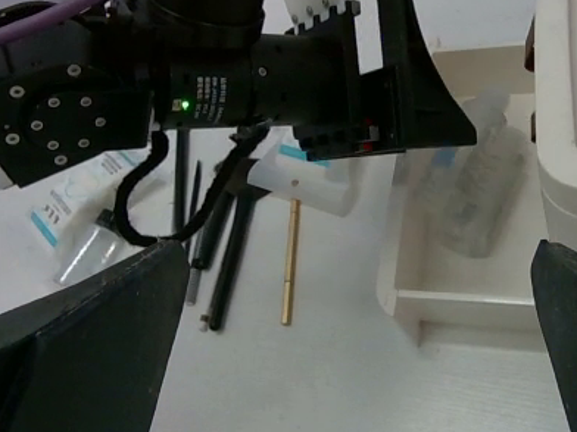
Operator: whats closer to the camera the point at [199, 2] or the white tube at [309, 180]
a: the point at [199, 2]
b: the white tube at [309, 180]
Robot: a
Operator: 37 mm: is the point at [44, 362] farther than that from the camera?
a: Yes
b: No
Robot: a
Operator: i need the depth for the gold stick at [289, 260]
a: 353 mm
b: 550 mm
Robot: b
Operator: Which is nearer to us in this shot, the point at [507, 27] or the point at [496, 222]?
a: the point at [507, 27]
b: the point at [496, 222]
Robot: b
